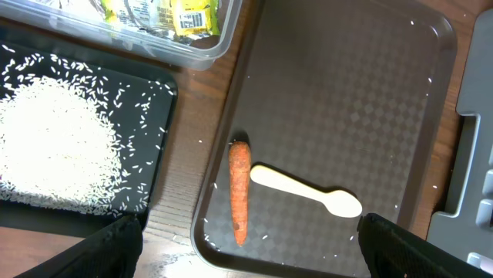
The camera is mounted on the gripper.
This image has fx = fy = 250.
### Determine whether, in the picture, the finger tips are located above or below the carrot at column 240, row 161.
below

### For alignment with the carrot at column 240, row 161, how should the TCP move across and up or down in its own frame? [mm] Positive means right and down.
-8, 78

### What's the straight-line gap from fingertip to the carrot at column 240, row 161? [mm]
195

